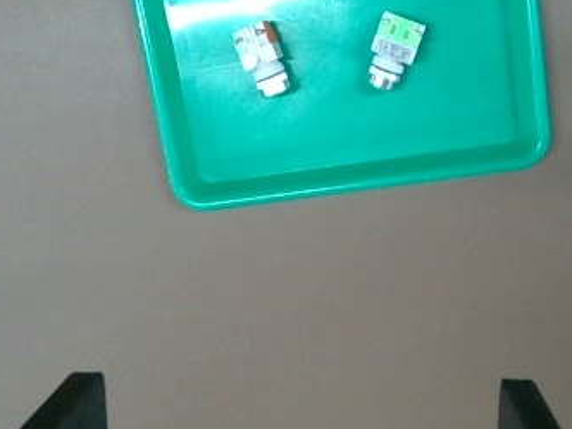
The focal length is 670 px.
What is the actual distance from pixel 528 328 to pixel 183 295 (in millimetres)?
333

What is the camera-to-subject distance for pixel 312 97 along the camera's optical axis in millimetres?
597

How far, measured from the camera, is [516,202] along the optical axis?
1.951ft

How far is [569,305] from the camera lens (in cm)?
61.4

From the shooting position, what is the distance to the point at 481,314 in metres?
0.630

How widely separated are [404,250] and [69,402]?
1.659 feet

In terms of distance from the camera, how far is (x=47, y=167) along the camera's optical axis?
655mm

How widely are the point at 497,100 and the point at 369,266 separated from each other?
19.3 cm

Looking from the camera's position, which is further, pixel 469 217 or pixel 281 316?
pixel 281 316

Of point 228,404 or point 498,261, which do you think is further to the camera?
point 228,404

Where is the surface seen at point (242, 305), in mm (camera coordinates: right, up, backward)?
(-41, -88, -664)

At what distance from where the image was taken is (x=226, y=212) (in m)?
0.640

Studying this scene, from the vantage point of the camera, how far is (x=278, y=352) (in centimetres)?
67.3

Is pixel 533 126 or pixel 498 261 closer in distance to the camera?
pixel 533 126

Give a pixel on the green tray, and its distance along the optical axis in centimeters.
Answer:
(341, 142), 60.4 centimeters

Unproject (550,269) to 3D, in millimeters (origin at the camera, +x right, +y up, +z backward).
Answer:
(246, -52, -607)

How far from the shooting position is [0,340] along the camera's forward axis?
71.5 cm
